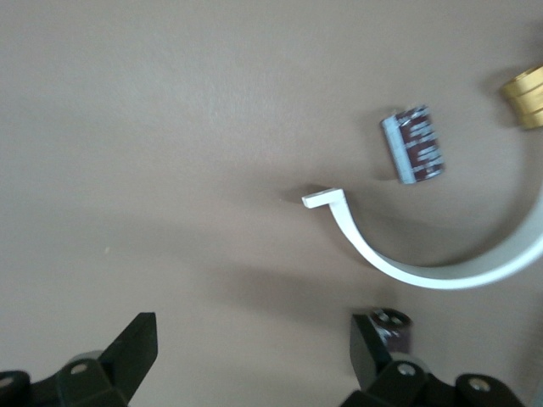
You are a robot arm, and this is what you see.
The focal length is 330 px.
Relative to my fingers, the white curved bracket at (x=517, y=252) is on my right.
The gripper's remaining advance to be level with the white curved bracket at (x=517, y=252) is 6.3 centimetres.
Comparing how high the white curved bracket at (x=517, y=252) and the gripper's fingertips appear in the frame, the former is higher.
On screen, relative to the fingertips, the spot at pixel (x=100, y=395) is lower.
